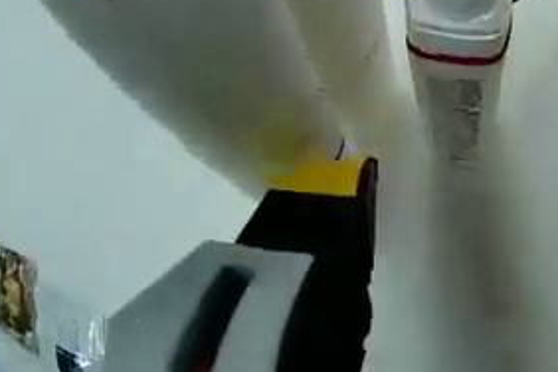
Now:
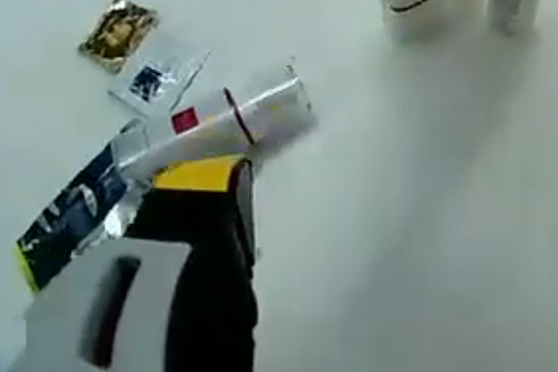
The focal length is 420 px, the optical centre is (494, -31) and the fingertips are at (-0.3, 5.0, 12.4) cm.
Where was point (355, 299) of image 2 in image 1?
out of view
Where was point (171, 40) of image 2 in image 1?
[60, 300]
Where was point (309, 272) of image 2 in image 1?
out of view
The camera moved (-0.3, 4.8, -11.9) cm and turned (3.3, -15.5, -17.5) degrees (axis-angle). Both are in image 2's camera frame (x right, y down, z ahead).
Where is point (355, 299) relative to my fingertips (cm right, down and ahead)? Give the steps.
Same point in image 1: out of view, so can't triangulate
Depth ~ 13.9 cm
Right of the camera ~ -6.4 cm
Down from the camera ~ 15.1 cm
From the fingertips = (right, down, depth) - fingertips = (-6.4, 15.1, 13.9) - (-0.3, 5.0, 12.4) = (-6.1, 10.1, 1.5) cm
If I closed now, would that point be between the fingertips? no
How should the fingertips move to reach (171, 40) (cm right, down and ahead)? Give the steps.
Same point in image 1: (60, 300)
Lens distortion: too large to triangulate
Depth ~ 22.9 cm
Right of the camera ~ -23.0 cm
Down from the camera ~ 5.1 cm
From the fingertips = (right, down, depth) - fingertips = (-23.0, 5.1, 22.9) - (-0.3, 5.0, 12.4) = (-22.7, 0.1, 10.5) cm
If I closed now, would that point be between the fingertips? no
